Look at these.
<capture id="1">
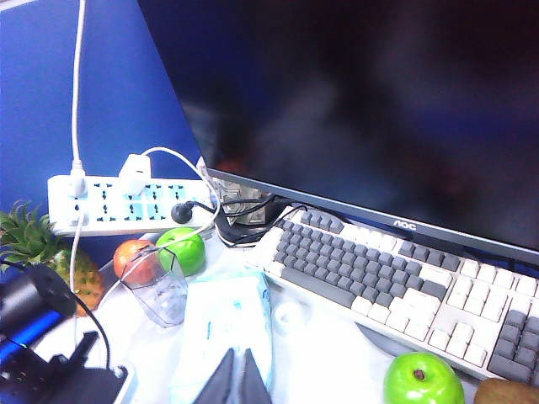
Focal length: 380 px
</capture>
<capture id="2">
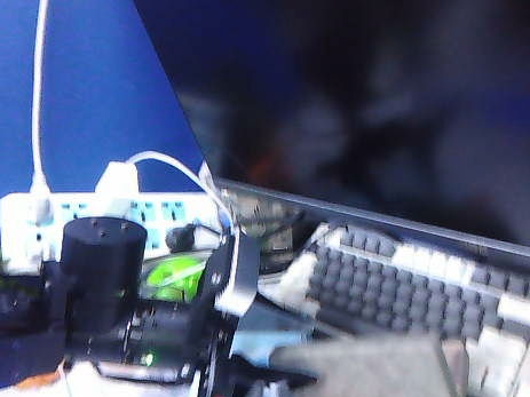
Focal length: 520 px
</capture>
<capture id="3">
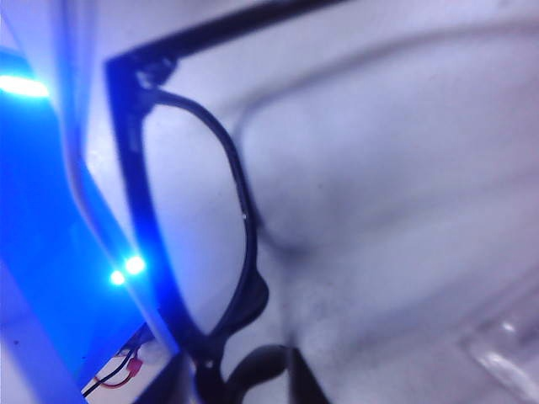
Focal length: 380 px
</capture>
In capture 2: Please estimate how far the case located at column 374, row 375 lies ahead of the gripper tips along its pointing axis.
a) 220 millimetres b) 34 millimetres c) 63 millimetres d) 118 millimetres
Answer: a) 220 millimetres
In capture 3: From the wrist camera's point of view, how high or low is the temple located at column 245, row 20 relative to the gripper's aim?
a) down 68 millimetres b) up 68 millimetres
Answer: b) up 68 millimetres
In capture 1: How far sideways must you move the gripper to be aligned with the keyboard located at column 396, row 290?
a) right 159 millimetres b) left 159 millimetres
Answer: a) right 159 millimetres
